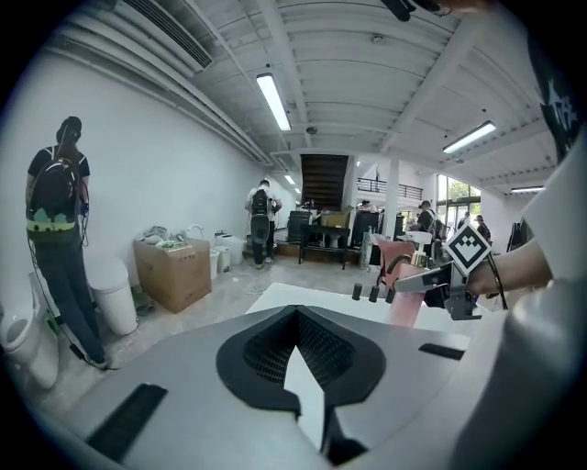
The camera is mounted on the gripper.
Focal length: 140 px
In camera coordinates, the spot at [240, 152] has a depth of 3048 millimeters.
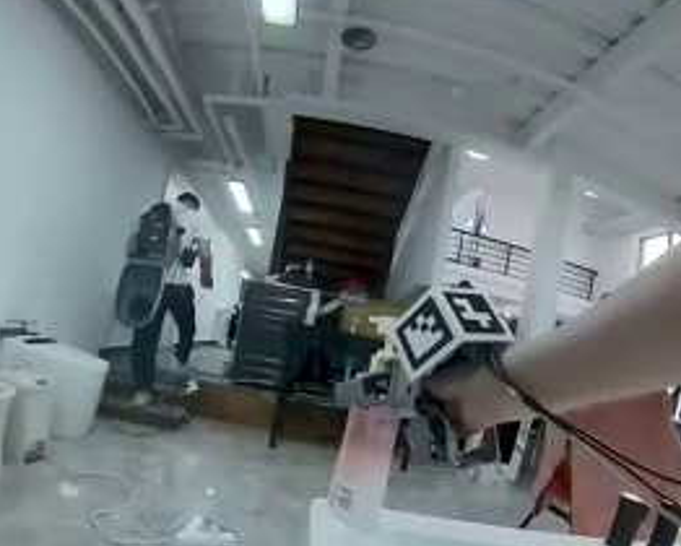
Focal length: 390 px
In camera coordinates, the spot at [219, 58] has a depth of 3184 millimeters.
